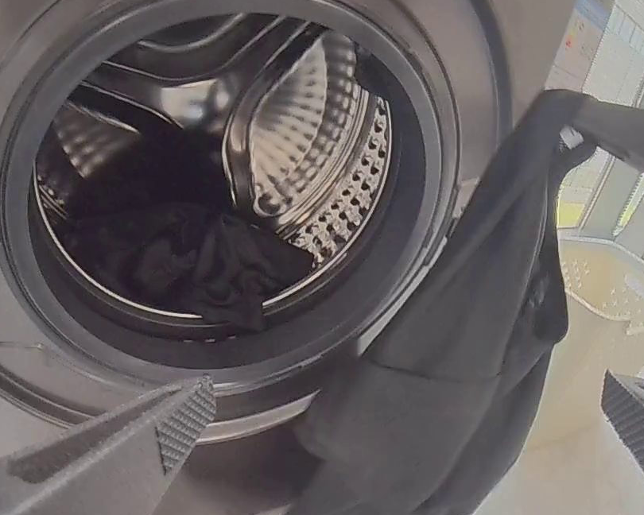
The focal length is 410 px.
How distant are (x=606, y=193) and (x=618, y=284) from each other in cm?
117.3

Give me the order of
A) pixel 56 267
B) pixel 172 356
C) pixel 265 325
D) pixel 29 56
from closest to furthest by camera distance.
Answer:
pixel 29 56, pixel 56 267, pixel 172 356, pixel 265 325

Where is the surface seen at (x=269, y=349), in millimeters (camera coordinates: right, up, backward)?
(-49, -85, -388)

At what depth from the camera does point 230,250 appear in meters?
0.435

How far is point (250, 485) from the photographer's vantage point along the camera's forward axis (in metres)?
0.481

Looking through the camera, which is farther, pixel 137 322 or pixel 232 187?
pixel 232 187

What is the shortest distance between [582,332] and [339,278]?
412mm

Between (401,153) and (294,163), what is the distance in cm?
30.8

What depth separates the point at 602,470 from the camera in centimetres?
69.5

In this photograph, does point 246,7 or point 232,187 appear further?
point 232,187

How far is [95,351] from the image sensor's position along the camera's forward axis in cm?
29.6

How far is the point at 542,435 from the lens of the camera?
0.702 m

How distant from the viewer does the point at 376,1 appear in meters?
0.222

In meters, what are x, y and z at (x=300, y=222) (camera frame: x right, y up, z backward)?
(-0.034, 0.053, -0.653)

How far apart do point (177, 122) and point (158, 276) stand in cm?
20.2

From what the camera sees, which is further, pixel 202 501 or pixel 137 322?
pixel 202 501

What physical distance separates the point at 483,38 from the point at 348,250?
0.812 feet

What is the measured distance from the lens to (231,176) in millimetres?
560

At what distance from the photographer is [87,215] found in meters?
0.505

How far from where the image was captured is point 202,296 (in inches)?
16.23

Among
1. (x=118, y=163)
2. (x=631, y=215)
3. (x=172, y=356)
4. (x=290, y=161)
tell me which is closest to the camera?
(x=172, y=356)

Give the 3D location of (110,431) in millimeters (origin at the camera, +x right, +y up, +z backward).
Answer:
(-44, -36, -81)

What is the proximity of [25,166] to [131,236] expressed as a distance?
0.889ft
